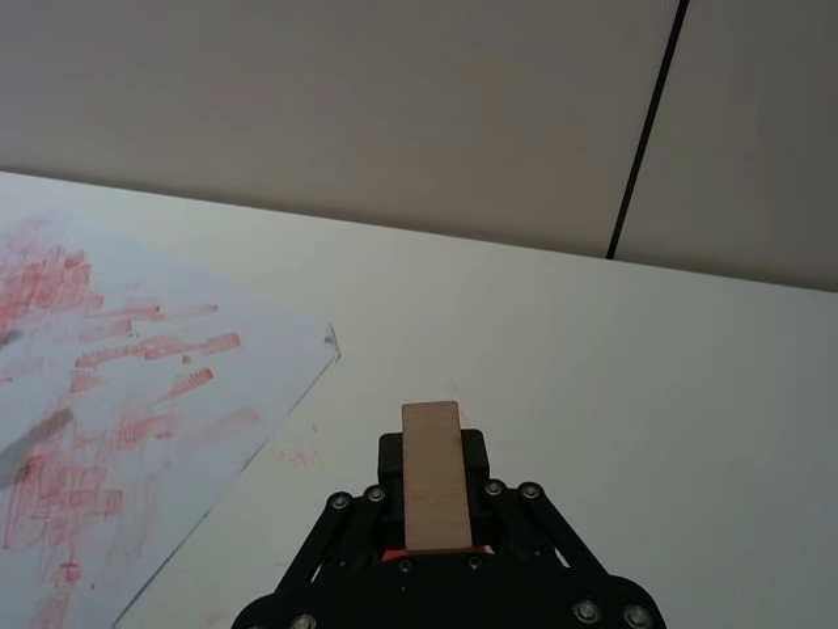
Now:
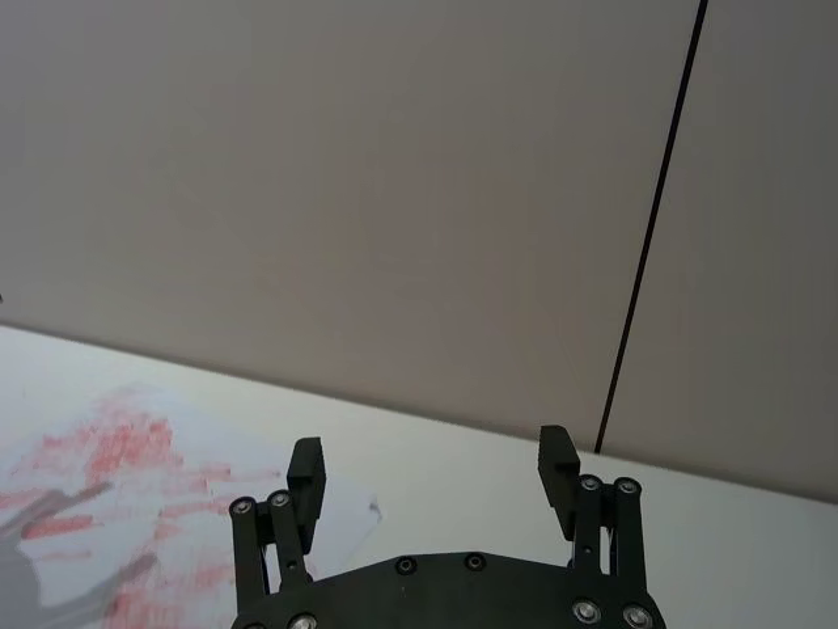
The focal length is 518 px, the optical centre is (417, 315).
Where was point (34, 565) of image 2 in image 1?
out of view
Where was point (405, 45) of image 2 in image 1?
out of view
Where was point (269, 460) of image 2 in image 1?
[207, 291]
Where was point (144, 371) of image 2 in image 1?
[57, 197]
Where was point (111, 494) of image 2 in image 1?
[20, 344]
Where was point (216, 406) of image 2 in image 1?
[143, 233]
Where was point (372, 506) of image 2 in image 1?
[328, 339]
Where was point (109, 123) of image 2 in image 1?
out of view
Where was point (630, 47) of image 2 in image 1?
out of view
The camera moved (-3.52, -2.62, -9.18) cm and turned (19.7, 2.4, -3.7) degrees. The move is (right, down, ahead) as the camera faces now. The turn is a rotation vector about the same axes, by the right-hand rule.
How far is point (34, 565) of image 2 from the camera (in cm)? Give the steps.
Match in image 1: out of view, so can't triangulate
Depth: about 32.2 cm
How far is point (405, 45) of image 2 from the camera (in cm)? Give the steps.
Match in image 1: out of view, so can't triangulate
Depth: about 32.6 cm
